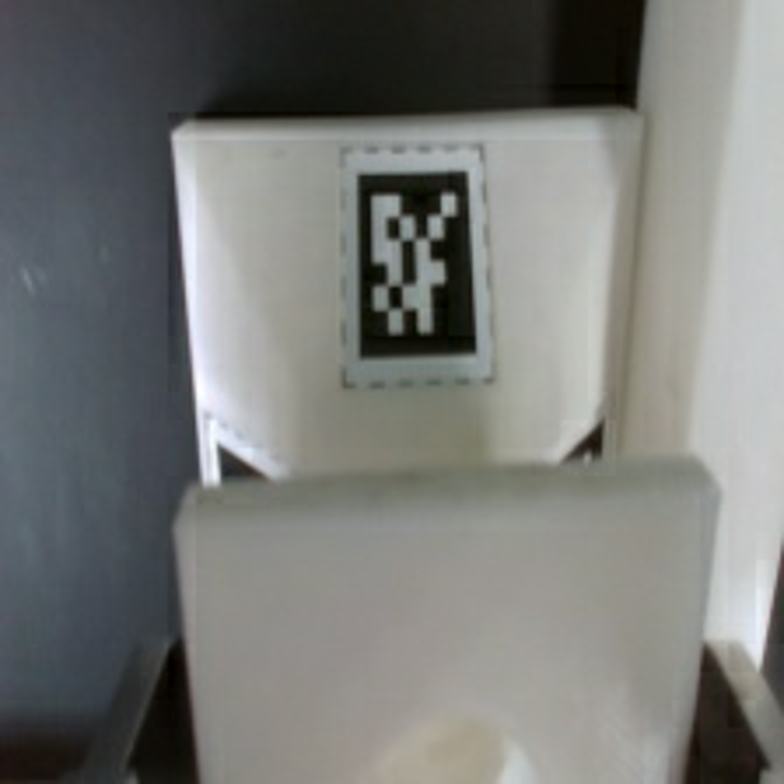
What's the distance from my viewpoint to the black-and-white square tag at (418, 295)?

10.6 cm

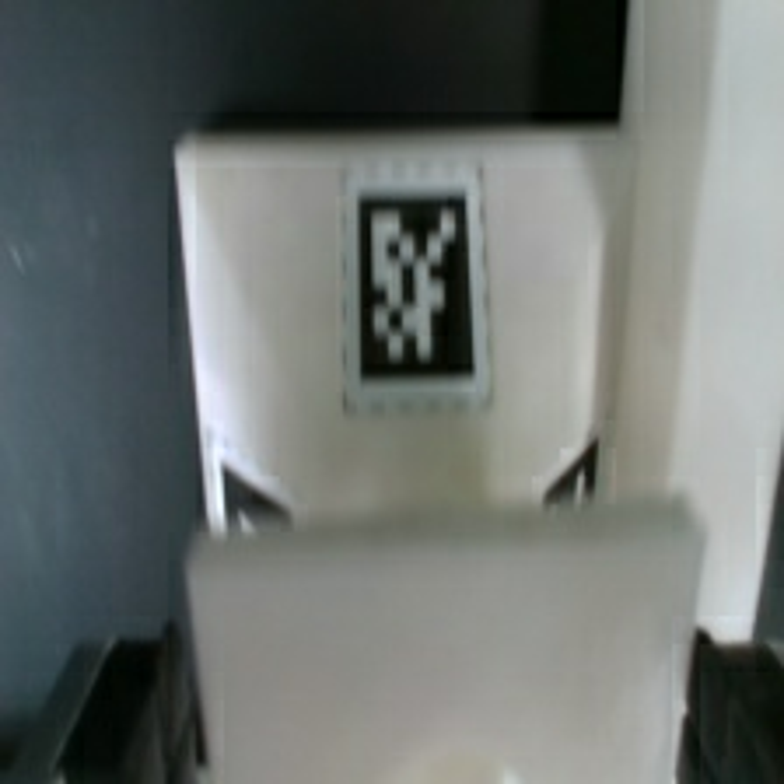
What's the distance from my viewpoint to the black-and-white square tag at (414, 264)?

9.9 cm

